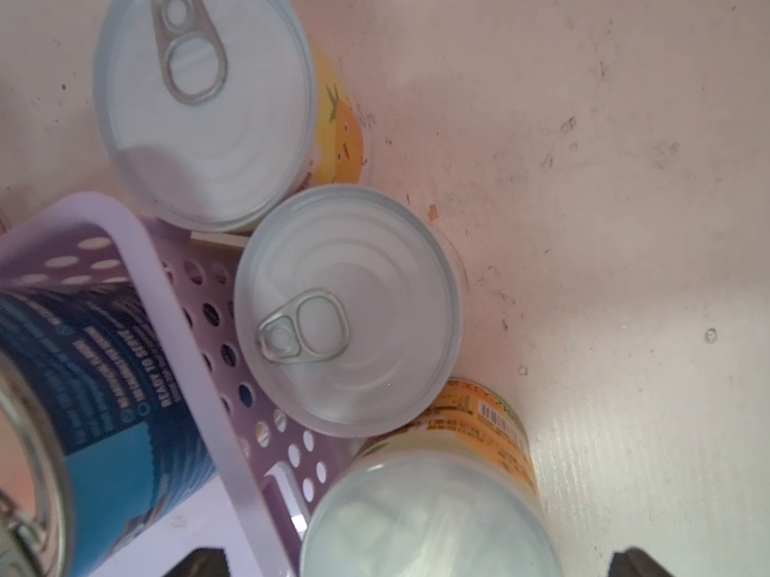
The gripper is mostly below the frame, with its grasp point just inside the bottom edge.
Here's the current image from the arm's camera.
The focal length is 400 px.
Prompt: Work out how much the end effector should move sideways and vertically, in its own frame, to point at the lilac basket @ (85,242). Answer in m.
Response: left 0.110 m; up 0.060 m

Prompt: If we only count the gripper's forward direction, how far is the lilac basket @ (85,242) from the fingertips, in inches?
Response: 2.5 in

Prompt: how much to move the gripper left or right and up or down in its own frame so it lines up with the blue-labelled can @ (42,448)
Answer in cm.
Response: left 9.1 cm; up 2.7 cm

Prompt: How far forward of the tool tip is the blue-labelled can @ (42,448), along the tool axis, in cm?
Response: 1.0 cm

